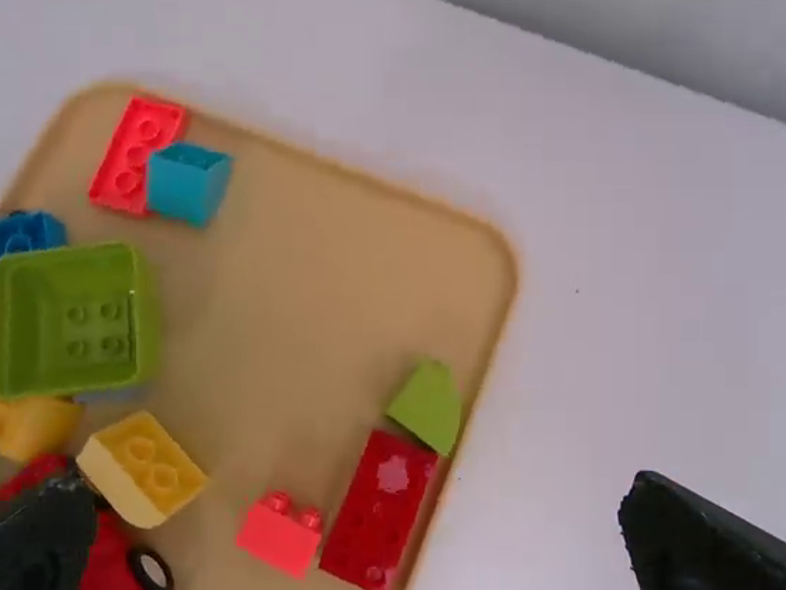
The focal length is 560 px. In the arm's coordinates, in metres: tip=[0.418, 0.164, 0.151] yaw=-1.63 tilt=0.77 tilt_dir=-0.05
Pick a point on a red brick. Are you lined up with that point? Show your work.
Red brick: at (379, 514)
Where the gripper would land if lowered vertically: (357, 489)
Offset right in the picture ≈ 0.010 m
Offset up in the picture ≈ -0.010 m
Picture right, in the arm's axes = (cos(yaw), sin(yaw)) = (cos(-1.63), sin(-1.63)) = (-0.059, -0.998)
Picture up, in the arm's axes = (-sin(yaw), cos(yaw)) = (0.998, -0.059)
Move = offset right × picture right + offset up × picture up = 0.010 × (-0.059, -0.998) + (-0.010) × (0.998, -0.059) = (-0.011, -0.009) m
Target = tip + move = (0.418, 0.164) + (-0.011, -0.009) = (0.407, 0.155) m
Distance to move = √((-0.011)² + (-0.009)²) = 0.014 m
Lined up (within 0.02 m)? 0.014 < 0.02, so yes
